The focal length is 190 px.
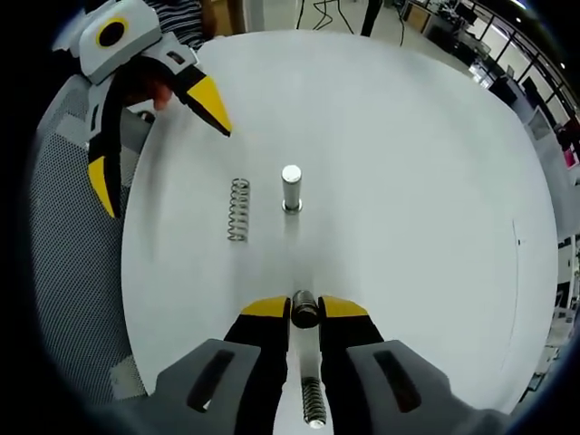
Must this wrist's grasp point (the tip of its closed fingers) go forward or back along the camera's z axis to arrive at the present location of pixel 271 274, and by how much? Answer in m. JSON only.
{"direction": "forward", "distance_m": 0.023}

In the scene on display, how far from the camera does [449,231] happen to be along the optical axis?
16.0 centimetres

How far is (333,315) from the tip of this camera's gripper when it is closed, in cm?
4.7

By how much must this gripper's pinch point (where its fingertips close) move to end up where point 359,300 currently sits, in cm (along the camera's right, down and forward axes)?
(4.8, 0.9, 1.7)

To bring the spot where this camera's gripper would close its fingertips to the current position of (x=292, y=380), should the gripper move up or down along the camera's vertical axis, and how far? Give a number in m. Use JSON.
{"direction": "down", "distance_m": 0.081}

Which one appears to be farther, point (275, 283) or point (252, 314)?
point (275, 283)

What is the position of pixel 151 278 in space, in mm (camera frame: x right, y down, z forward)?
(-144, 62, 142)

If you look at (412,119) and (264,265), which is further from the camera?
(412,119)

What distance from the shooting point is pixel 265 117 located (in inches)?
7.57

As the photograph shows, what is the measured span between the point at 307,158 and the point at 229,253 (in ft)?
0.368

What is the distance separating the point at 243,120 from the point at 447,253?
26.5 cm

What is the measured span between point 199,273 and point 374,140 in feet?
0.720

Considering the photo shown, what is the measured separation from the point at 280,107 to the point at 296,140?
0.054m

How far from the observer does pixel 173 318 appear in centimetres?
13.3

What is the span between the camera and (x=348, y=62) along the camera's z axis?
0.774 ft

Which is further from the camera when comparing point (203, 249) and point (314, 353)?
point (203, 249)

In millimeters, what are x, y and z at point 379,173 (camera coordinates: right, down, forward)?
(82, -42, 176)

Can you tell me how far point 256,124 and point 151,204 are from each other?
0.144 m

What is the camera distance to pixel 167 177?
6.77 inches

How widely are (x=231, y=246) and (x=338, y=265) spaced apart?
0.295ft

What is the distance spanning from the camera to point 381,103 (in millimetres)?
206

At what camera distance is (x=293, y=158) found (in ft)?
0.582

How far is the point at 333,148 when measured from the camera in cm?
18.2

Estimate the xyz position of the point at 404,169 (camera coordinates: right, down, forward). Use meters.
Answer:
(0.115, -0.049, 0.178)

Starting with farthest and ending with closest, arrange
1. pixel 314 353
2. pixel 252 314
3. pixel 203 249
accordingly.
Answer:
pixel 203 249 → pixel 314 353 → pixel 252 314

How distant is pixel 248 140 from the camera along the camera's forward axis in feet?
0.602

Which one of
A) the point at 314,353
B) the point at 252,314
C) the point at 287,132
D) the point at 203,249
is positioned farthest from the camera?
the point at 287,132
